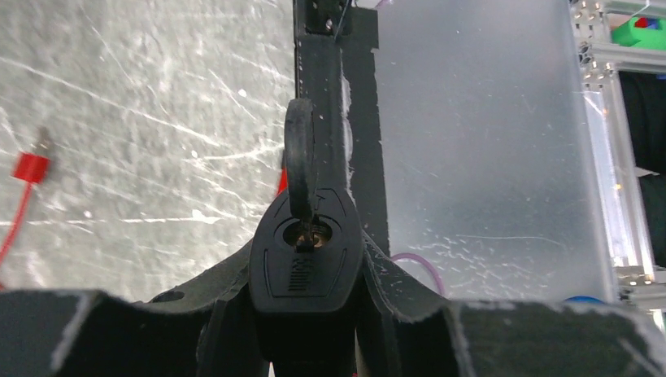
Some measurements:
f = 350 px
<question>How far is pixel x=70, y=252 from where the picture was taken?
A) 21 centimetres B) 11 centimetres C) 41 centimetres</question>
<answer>C</answer>
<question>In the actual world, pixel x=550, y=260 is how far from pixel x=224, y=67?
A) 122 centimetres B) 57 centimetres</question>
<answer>B</answer>
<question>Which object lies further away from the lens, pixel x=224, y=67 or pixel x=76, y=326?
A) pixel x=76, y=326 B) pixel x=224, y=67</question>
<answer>B</answer>
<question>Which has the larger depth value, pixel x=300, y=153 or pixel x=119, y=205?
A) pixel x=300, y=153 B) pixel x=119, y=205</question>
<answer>B</answer>
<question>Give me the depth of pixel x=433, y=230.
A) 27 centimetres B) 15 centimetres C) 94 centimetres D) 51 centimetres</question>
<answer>D</answer>
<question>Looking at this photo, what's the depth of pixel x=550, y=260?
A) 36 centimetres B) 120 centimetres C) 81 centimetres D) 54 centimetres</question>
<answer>D</answer>
